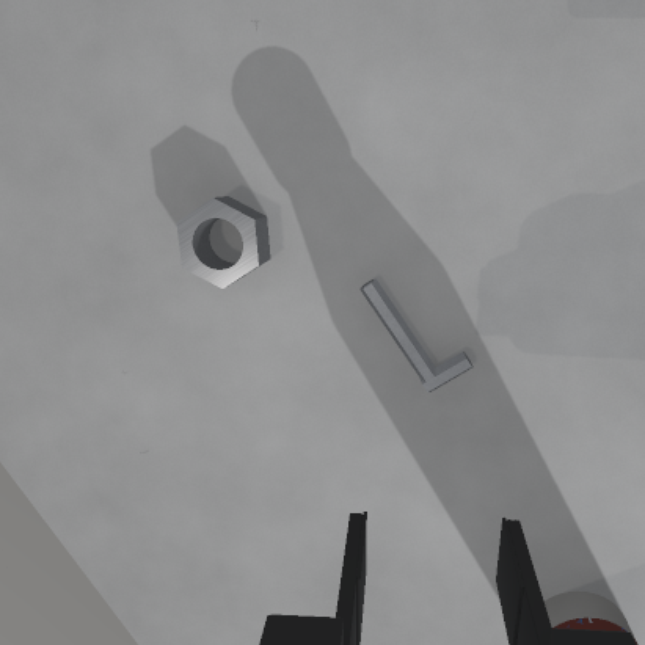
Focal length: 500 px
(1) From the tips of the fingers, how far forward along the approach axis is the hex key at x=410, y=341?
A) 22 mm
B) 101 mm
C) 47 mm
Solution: B
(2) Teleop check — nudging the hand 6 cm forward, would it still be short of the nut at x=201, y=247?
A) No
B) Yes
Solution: B
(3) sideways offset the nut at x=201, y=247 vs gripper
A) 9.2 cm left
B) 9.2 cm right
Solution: A
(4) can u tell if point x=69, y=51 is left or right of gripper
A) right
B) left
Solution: B
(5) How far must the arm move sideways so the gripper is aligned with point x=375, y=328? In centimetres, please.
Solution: 1.9 cm left
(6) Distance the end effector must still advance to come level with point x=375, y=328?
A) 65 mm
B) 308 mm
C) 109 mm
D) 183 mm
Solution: C
